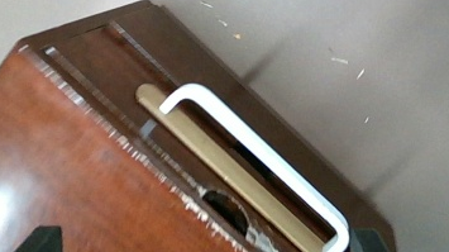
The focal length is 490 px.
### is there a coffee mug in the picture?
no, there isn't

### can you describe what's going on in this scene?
a worn reddish-brown wooden piece of furniture is seen at an angle, with chipped edges and a hole in the wood. a white curved bar sits in front of a tan strip along its darker side. the floor around it is plain grey with a few small bits of debris.

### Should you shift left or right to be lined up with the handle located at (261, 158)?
right

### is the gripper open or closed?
looks open

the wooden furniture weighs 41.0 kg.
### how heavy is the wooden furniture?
it weighs 41.0 kg.

